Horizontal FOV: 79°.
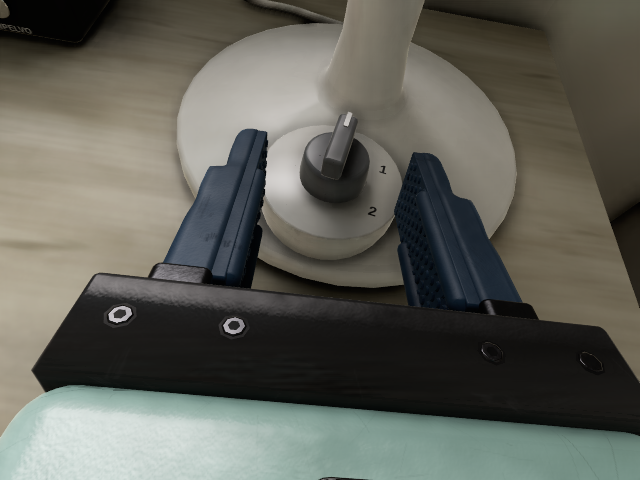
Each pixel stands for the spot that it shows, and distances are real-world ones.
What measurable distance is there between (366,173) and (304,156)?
2.9cm

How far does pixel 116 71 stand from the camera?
255 millimetres

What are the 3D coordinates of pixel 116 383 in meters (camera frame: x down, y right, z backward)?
(0.020, -0.028, -0.054)

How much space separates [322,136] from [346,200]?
3.1cm

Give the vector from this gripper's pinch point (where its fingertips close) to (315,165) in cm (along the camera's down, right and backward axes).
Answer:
(-0.6, -0.8, -1.6)

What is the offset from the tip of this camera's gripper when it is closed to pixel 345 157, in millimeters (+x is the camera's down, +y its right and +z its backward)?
(-8, 5, -7)

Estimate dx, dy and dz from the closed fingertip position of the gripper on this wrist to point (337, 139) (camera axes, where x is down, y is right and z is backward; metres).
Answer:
(-0.016, 0.001, -0.010)

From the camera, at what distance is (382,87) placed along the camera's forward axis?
0.635 ft

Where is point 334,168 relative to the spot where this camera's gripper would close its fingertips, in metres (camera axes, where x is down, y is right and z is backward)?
(-0.003, 0.000, -0.006)

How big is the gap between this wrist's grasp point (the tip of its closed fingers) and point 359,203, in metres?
0.03

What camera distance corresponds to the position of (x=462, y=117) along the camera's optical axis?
23.5 cm

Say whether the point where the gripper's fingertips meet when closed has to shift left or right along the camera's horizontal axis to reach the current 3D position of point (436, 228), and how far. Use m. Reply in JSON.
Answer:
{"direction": "right", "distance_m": 0.027}

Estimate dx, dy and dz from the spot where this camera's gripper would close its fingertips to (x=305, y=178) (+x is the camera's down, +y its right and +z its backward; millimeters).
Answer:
(-2, -13, -23)

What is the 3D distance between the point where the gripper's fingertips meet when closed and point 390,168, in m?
0.05

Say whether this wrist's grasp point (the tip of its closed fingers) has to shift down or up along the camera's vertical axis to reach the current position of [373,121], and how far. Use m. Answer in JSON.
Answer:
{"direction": "up", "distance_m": 0.037}

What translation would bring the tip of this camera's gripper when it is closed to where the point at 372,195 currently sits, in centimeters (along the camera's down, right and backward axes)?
(0.5, 1.9, -3.1)

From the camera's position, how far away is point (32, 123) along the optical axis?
0.23 metres

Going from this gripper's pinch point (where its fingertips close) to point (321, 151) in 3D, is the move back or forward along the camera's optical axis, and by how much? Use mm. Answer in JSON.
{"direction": "forward", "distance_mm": 20}

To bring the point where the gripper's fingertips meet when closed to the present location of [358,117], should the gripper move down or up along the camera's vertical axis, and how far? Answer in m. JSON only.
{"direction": "up", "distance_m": 0.039}

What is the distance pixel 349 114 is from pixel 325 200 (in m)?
0.04
